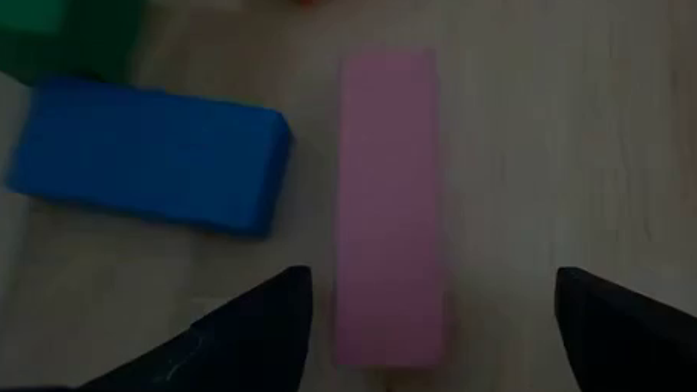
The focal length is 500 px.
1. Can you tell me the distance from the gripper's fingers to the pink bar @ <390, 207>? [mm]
20 millimeters
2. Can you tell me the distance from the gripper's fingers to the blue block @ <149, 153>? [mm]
72 millimeters
